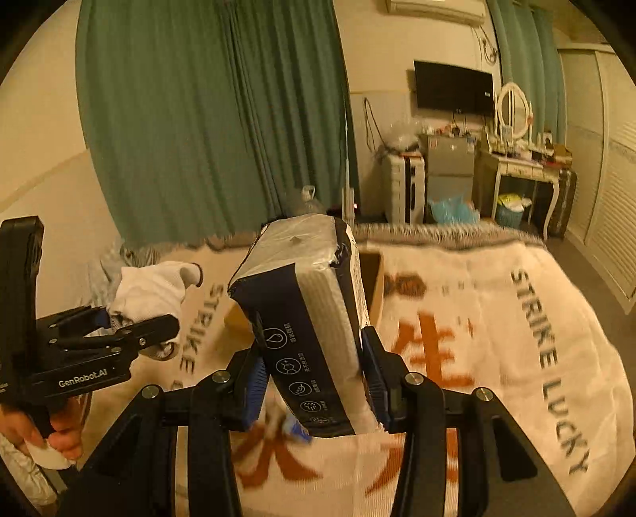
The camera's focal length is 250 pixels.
The point at (148, 163) or the point at (495, 371): which one is farther away from the camera?
A: the point at (495, 371)
B: the point at (148, 163)
B
From the camera's point of view, is the blanket-covered bed located at (497, 338) or the point at (134, 240) farther away?
A: the point at (134, 240)
B: the blanket-covered bed located at (497, 338)
A
Distance of the point at (212, 389) from the lens?
A: 69 millimetres
B: 120 millimetres
A
What's the difference between how far the point at (225, 145) is and how far the point at (109, 268) is from the camera?
A: 1021 millimetres
B: 1454 millimetres
A
I'd like the distance from the camera to the point at (466, 355).
A: 194 millimetres
B: 109 millimetres
C: 615 millimetres
D: 346 millimetres
D
I need the actual distance from the point at (134, 240) to the blanket-covered bed located at (497, 338), not the on-screen one.
A: 1334 millimetres
B: 2669 millimetres
A
